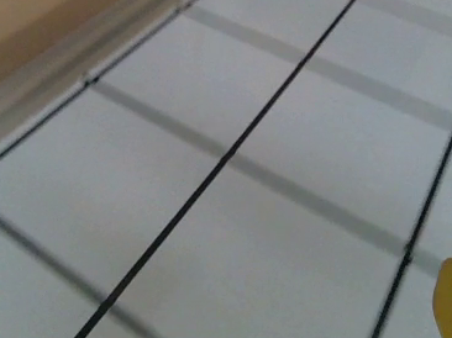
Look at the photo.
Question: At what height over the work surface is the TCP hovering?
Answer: 0.117 metres

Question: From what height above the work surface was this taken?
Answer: 0.208 metres

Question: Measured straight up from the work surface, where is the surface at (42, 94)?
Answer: 0.000 metres

